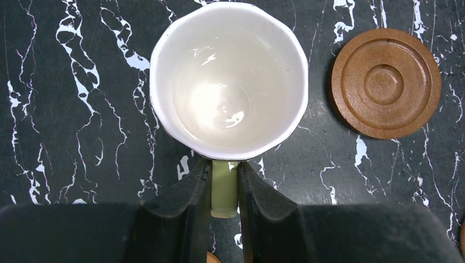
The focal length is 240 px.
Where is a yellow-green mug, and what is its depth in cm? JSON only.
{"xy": [230, 68], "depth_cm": 14.2}
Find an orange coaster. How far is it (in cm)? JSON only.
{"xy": [386, 76], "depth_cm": 23.6}
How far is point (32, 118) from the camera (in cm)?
23.1
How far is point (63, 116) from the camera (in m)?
0.232
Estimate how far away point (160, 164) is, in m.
0.233
